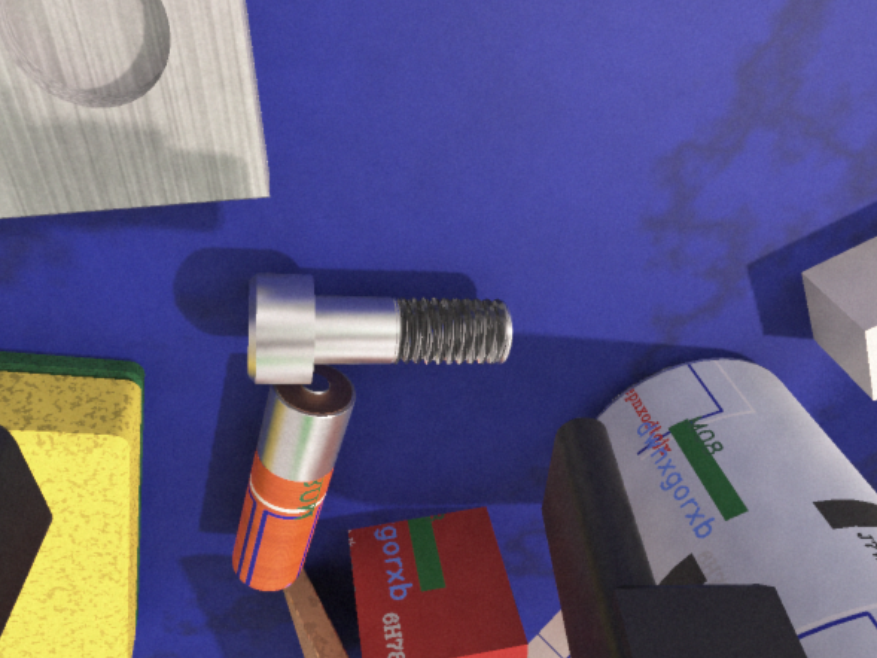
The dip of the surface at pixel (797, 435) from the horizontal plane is 90 degrees.
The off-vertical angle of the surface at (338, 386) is 0 degrees.
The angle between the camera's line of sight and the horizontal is 51 degrees.
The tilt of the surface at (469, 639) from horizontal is 90 degrees.
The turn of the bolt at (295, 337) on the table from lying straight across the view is 9 degrees.
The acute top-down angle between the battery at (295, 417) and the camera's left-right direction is 72 degrees.
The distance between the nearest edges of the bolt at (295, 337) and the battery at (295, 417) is 0.5 centimeters.
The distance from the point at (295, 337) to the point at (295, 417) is 2.7 centimeters.
